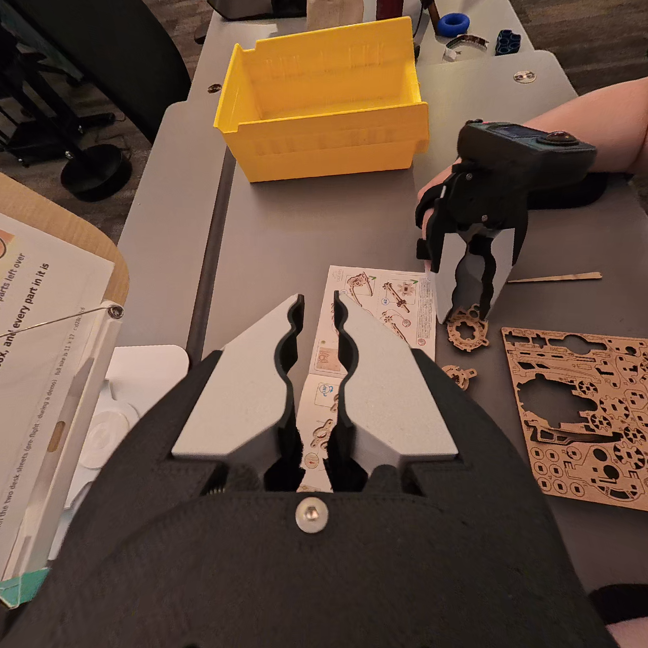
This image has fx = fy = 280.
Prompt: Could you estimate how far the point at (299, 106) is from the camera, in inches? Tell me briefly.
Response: Measured from the camera, the point at (299, 106) is 20.4in away.

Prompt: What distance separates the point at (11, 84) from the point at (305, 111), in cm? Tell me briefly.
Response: A straight line from the point at (11, 84) to the point at (305, 111) would be 168.1cm long.

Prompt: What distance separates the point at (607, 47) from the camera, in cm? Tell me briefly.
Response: The point at (607, 47) sits 152.8cm from the camera.

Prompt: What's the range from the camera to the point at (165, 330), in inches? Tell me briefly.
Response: The camera sees the point at (165, 330) at a depth of 14.9in.

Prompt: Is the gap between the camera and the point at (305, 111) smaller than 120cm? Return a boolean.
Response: true

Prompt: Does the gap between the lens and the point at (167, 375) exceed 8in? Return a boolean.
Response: true

